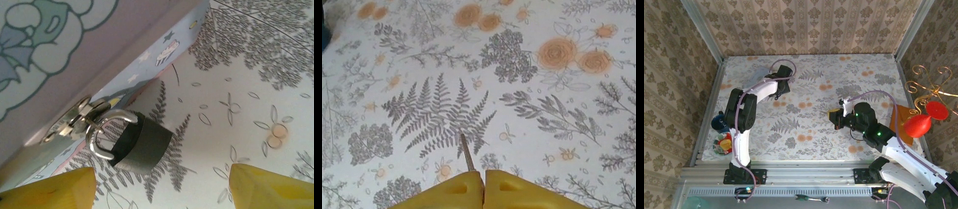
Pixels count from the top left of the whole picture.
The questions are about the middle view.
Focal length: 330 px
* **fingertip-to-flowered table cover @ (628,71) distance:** 26 centimetres
